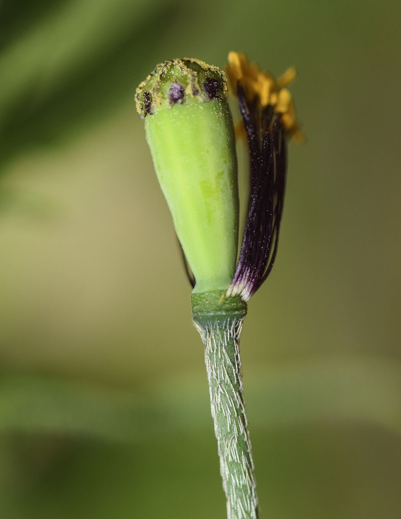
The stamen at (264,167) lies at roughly 5 centimetres from the camera.
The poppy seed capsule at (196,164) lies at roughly 4 centimetres from the camera.
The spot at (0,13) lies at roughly 5 centimetres from the camera.
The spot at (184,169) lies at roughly 4 centimetres from the camera.
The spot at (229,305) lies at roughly 4 centimetres from the camera.
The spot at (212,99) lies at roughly 4 centimetres from the camera.
